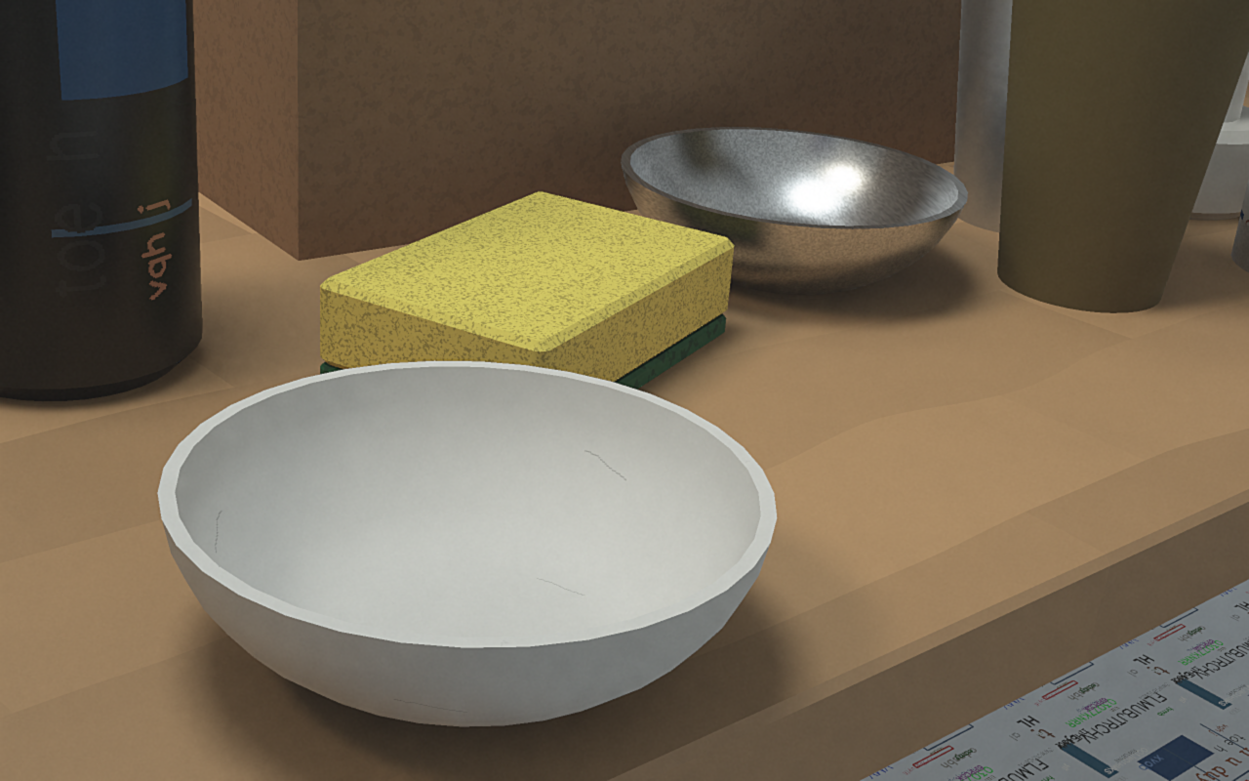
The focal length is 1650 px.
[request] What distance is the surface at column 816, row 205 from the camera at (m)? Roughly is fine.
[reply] around 0.57 meters
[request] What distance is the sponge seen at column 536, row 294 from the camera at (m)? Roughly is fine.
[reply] around 0.42 meters
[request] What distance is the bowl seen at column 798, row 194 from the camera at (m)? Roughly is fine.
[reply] around 0.57 meters
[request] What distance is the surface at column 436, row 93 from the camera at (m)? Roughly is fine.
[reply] around 0.52 meters
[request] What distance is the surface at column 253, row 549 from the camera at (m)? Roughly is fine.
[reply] around 0.32 meters
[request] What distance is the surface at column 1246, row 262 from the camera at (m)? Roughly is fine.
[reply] around 0.57 meters
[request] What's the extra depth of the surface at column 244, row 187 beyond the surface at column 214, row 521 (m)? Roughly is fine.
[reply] around 0.22 meters
